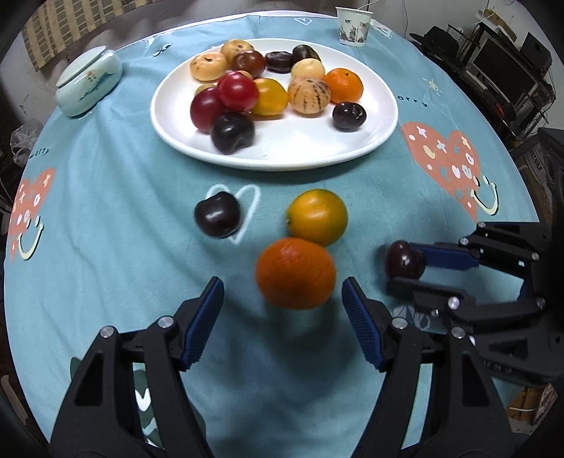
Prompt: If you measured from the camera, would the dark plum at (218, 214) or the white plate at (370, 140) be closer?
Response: I'd say the dark plum.

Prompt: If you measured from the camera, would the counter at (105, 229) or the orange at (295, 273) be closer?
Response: I'd say the orange.

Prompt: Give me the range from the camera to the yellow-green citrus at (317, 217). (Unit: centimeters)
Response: Roughly 12.6 centimeters.

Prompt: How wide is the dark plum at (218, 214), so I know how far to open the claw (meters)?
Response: I'd put it at 0.031 meters.

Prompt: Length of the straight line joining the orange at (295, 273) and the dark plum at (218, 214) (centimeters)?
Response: It comes to 6.4 centimeters.

